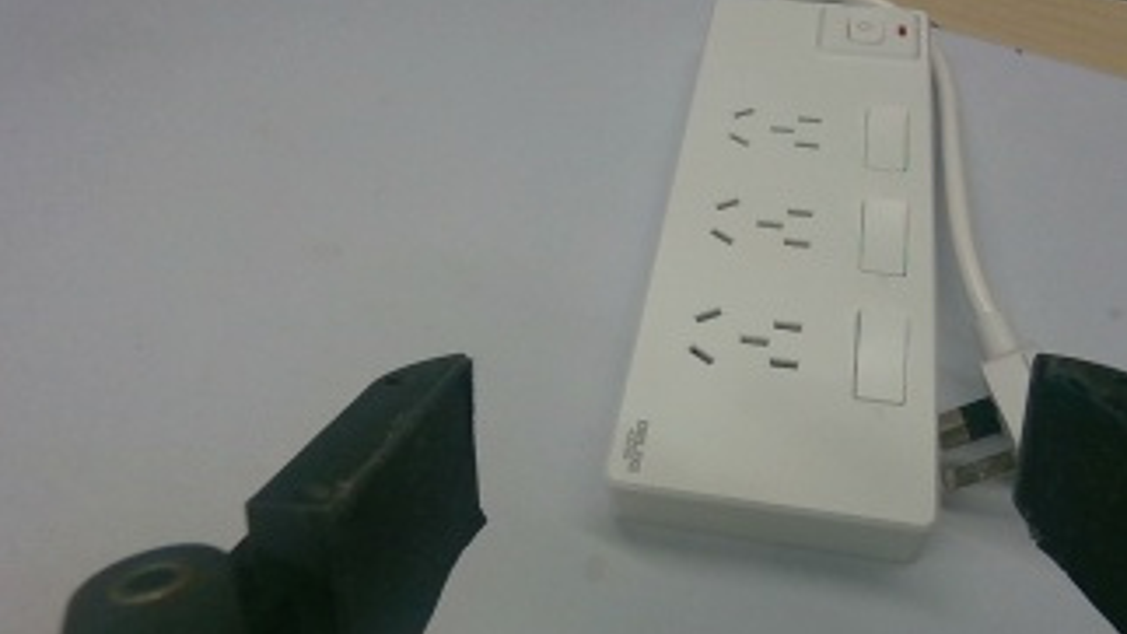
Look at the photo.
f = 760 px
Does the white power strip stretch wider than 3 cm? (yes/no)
Yes

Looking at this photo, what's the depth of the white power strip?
19.9 cm

